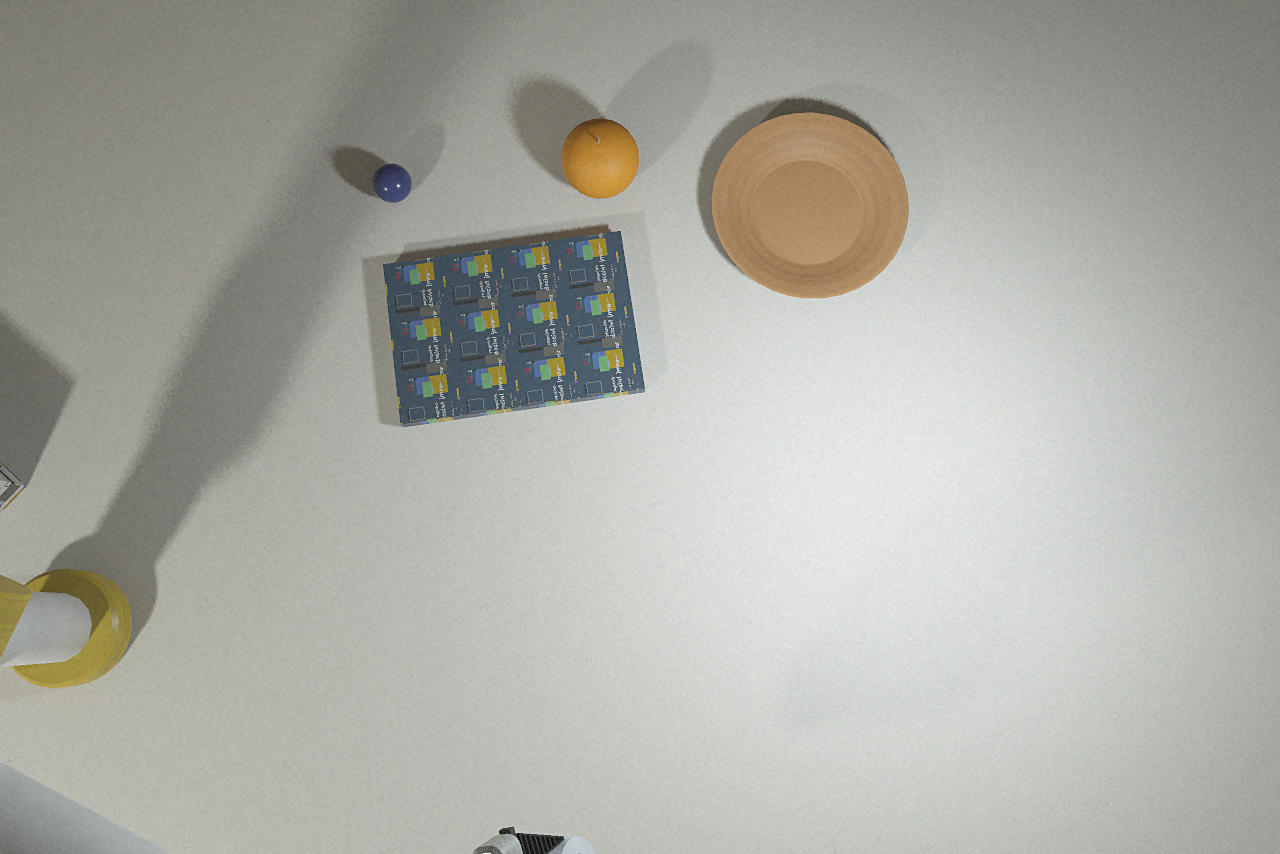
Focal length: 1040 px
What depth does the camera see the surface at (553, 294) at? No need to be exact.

I'd estimate 41 inches.

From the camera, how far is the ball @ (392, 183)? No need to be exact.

The depth is 41 inches.

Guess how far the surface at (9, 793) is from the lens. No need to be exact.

Roughly 23 inches.

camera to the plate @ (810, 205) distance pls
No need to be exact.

About 42 inches.

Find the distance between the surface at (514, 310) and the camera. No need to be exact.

It's 41 inches away.

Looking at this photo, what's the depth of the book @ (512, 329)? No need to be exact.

It's roughly 41 inches from the lens.

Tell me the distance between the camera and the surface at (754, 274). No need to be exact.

About 41 inches from the camera.

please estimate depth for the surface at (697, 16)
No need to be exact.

That's 44 inches.

